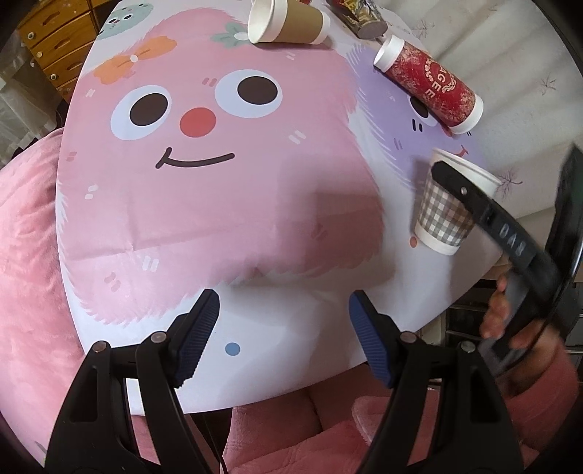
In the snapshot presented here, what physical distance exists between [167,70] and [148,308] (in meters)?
0.24

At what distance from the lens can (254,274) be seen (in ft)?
0.59

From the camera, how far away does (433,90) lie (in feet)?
0.70

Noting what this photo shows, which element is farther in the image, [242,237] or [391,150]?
[391,150]

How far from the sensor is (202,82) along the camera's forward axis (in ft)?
0.60

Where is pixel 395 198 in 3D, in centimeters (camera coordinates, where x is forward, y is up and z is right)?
(22.5, 3.7, 12.2)

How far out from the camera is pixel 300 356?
7.17 inches

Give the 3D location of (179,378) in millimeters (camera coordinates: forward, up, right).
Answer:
(63, -54, -39)

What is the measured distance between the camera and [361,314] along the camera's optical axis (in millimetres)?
100

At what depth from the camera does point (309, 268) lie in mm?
192

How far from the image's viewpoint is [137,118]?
16.4 cm

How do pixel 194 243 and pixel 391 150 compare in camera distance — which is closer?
pixel 194 243

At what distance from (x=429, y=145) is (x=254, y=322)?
0.32 meters

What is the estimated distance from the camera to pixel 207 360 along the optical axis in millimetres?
161

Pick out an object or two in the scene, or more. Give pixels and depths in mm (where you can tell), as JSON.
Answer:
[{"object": "red cup", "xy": [429, 84], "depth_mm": 209}, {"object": "checked cup", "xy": [443, 214], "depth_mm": 159}, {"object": "brown cup", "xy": [292, 21]}]

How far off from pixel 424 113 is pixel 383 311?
0.29 meters

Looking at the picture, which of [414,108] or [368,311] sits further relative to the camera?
[414,108]

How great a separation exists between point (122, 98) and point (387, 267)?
1.098 ft
